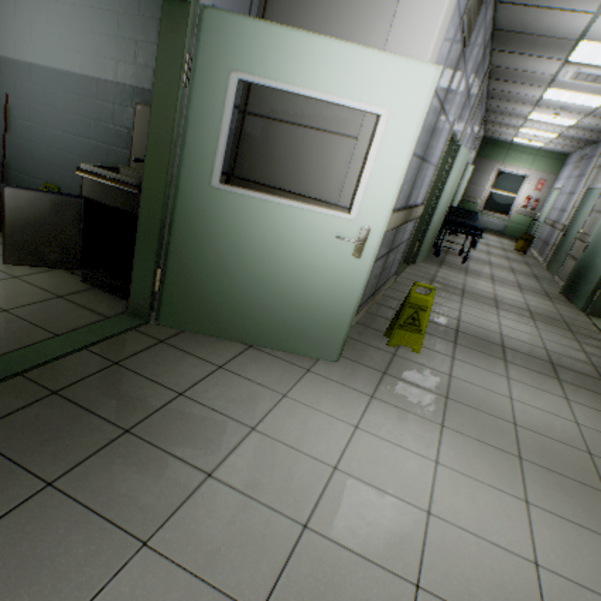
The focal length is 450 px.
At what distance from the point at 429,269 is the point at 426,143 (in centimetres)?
423

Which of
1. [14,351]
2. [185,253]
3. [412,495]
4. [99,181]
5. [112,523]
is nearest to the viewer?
[112,523]

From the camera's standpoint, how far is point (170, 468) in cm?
200

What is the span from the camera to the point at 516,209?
64.5 feet

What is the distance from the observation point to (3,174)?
4.46 meters

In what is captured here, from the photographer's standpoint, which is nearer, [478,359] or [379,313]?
[478,359]

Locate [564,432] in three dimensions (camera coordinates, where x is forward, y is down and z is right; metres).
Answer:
(3.64, 1.03, 1.99)

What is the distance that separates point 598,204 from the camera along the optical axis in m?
11.1

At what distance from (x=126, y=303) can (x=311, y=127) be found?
6.54 feet

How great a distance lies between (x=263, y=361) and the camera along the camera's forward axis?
3.36 m

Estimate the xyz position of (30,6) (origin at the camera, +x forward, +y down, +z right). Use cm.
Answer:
(410, -258, -241)

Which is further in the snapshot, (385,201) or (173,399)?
(385,201)

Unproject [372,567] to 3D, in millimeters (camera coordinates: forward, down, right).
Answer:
(1806, 1115, 298)

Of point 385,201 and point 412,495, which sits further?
point 385,201

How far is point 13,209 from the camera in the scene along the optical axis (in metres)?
3.41

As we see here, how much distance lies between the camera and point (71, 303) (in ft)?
11.1

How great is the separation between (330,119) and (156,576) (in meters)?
3.15

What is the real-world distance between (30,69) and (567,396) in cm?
579

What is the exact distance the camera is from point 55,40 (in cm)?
409

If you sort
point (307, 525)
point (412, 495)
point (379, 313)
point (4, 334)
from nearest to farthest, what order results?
point (307, 525)
point (412, 495)
point (4, 334)
point (379, 313)

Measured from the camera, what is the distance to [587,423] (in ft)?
12.8

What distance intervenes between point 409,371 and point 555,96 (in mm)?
8115

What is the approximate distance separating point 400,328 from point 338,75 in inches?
88.5
